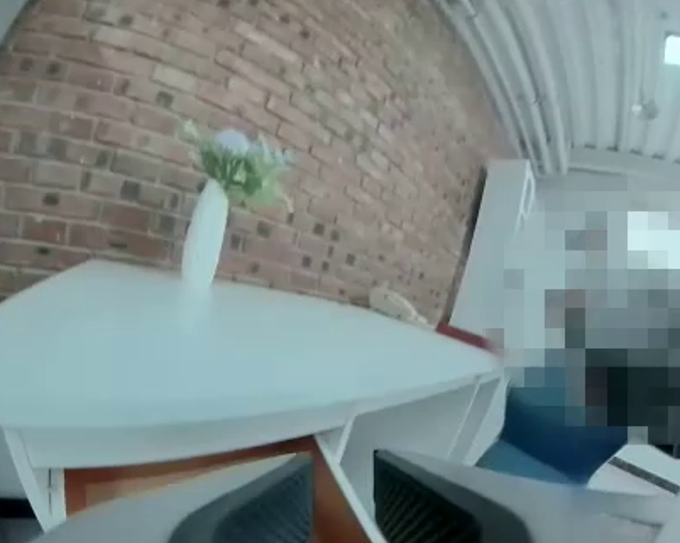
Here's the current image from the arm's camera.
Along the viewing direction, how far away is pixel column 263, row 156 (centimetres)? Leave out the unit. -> 49
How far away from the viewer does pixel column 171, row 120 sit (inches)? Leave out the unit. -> 21
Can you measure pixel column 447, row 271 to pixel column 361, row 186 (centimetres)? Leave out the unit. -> 89
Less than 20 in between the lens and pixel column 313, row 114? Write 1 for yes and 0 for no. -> 0
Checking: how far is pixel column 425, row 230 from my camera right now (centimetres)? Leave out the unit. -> 133
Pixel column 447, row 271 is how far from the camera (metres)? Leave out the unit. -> 1.57
